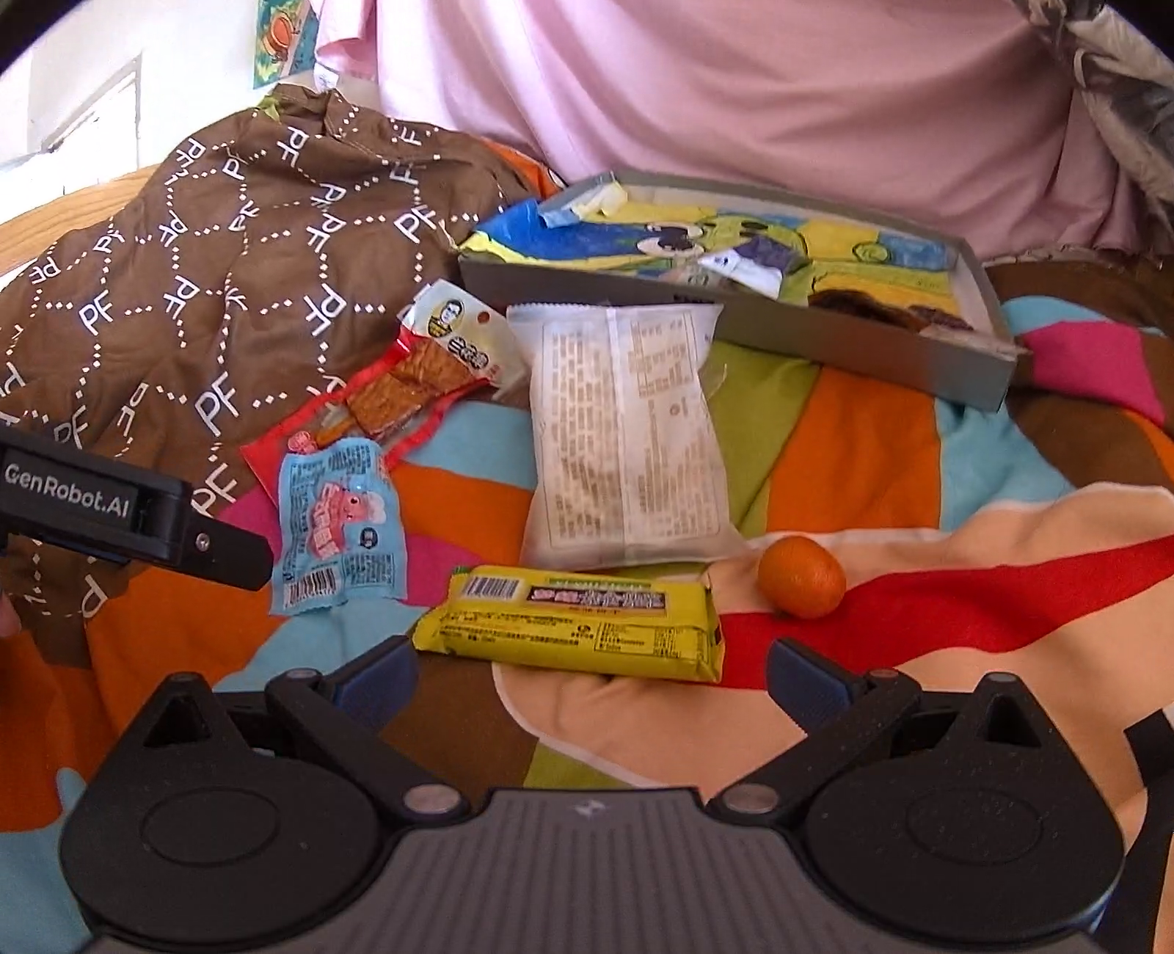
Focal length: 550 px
### How far from the orange at pixel (799,577) is the yellow bar at pixel (572,616) (cm)? Roughly is fine.
around 9 cm

### how big is the yellow bar lengthwise
I need it in cm. Roughly is fine.
around 11 cm

### Give the depth of the yellow bar relative to the camera. I need it in cm. Roughly is fine.
around 19 cm

### Depth reading at the orange (cm)? Roughly is fine.
around 20 cm

